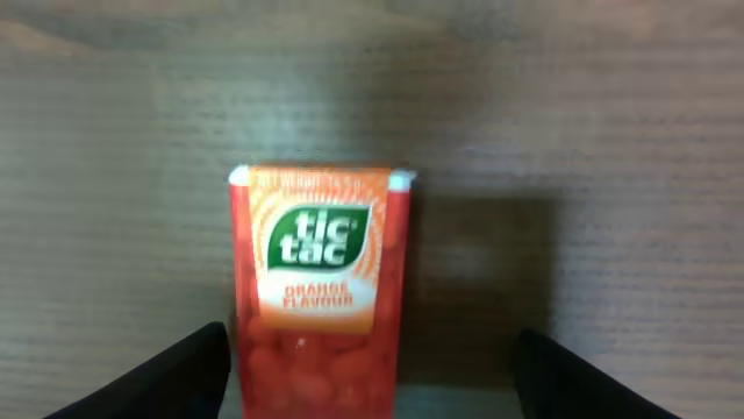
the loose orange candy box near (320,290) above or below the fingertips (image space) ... above
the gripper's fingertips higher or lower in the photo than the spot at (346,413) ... higher
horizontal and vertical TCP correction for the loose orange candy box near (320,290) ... 0.9cm to the left, 2.5cm up
